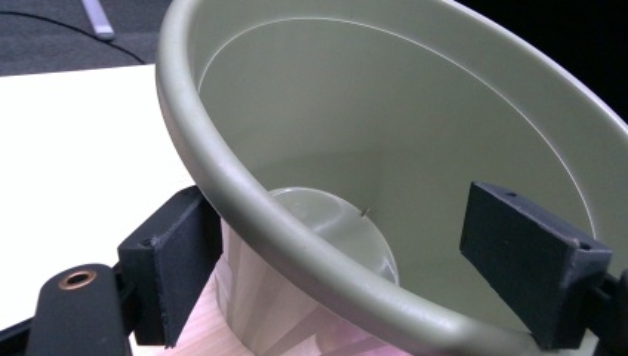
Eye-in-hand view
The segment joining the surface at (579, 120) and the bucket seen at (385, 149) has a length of 11.1 cm.
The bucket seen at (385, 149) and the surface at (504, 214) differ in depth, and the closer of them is the surface at (504, 214).
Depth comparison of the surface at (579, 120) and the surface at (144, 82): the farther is the surface at (144, 82).
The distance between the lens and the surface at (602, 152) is 16.6 cm.
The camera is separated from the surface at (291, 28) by 18.7 cm.
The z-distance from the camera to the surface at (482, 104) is 20.7 cm.
